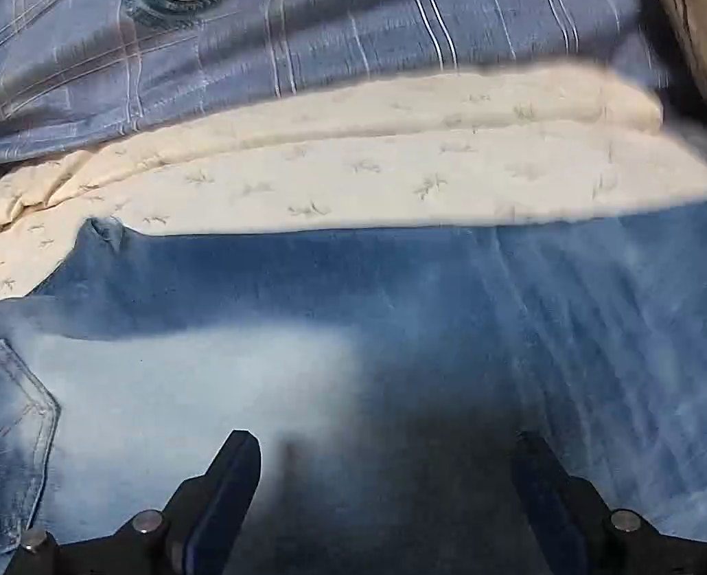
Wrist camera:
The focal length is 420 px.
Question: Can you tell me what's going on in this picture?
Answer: A gripper with two dark fingers is held over a pair of blue jeans laid flat, with a cream patterned cloth and a blue checked fabric behind them.

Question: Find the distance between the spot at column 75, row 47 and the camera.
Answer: Approx. 31.2 centimeters.

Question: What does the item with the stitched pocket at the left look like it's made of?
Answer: Blue denim

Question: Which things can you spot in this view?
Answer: There are faded blue jeans, a cream cloth with a small leafy print, a blue striped or checked fabric, and two dark gripper fingers.

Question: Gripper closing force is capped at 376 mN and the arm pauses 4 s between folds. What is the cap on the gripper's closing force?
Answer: The closing force is capped at 376 mN.

